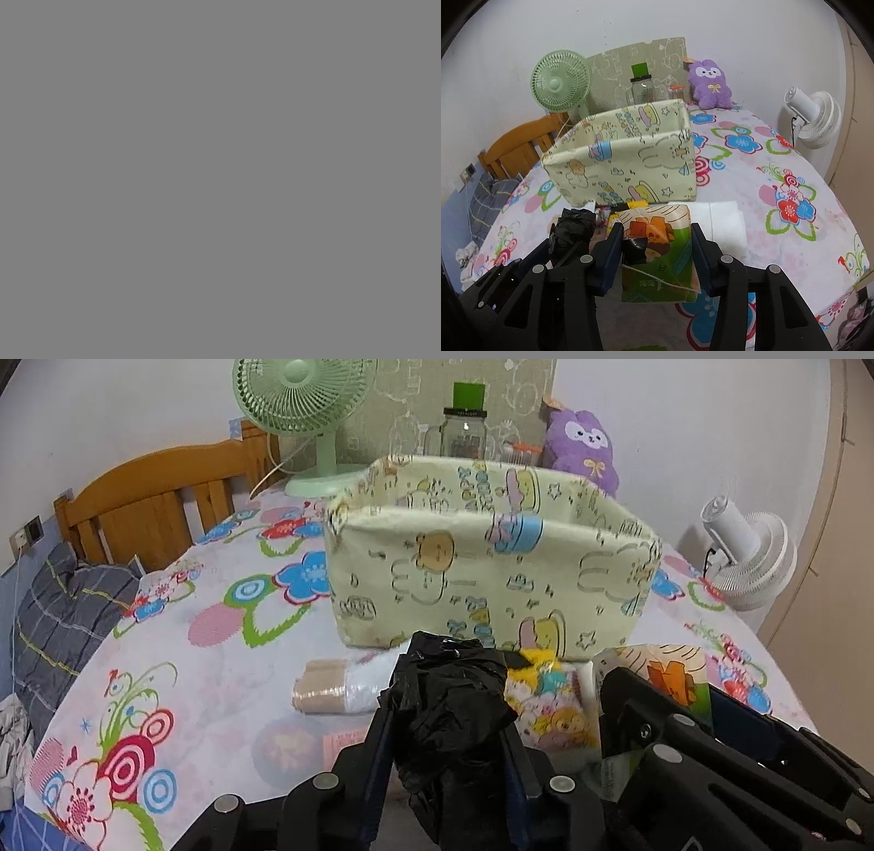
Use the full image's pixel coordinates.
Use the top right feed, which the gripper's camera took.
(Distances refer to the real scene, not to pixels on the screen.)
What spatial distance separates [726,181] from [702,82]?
0.410 metres

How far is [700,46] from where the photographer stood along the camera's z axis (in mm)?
456

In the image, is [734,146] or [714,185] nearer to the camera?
[714,185]

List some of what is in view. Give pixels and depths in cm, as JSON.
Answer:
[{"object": "packet", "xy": [657, 254], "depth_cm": 10.1}, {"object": "table", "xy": [779, 243], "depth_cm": 13.7}, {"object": "folded cloth", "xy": [722, 224], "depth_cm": 14.9}]

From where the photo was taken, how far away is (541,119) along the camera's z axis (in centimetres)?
60.6

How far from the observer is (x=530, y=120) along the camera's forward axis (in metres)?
0.629

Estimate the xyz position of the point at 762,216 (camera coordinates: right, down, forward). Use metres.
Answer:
(0.128, 0.038, 0.170)

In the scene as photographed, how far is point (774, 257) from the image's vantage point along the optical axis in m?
0.129

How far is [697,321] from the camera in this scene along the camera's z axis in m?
0.104

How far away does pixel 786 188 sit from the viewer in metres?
0.191

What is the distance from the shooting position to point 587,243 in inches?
5.55

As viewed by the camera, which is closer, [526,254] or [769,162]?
[526,254]

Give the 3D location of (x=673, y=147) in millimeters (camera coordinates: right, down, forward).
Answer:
(17, -37, 158)

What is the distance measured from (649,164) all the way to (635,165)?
1.6cm

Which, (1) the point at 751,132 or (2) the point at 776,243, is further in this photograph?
(1) the point at 751,132

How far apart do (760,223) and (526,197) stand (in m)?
0.448

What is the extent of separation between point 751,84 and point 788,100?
17.6cm

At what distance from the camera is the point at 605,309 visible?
12.3 cm
